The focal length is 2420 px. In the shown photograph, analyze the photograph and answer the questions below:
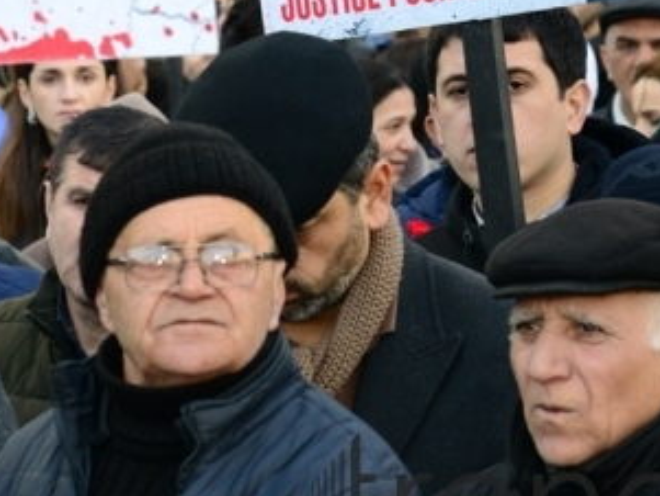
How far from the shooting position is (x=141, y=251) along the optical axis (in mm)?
3763

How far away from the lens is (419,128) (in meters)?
8.77

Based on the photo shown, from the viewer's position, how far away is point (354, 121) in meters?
4.45

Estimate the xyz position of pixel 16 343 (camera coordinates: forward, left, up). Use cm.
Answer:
(551, 72, -22)

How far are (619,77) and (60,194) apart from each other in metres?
3.70

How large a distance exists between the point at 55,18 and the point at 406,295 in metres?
1.06

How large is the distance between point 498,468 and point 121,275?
0.78 metres

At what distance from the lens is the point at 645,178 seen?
494cm

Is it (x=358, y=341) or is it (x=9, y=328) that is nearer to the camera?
(x=358, y=341)

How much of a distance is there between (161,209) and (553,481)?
0.77 m

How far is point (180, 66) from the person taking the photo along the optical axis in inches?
358

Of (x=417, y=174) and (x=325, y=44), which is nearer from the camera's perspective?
(x=325, y=44)

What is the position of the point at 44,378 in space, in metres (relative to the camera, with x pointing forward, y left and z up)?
(5.40, 0.64, -0.29)

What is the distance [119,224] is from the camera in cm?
378

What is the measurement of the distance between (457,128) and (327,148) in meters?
1.74

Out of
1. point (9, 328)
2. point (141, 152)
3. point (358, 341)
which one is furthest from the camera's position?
point (9, 328)

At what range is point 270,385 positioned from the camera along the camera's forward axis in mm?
3725

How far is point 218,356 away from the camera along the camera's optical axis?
146 inches

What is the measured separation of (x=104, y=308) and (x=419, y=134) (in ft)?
17.1

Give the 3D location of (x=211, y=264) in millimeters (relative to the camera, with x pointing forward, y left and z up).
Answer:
(3734, 183, -25)

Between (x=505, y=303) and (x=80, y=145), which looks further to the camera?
(x=80, y=145)

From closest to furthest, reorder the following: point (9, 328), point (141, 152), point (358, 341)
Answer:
1. point (141, 152)
2. point (358, 341)
3. point (9, 328)

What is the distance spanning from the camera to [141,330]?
147 inches
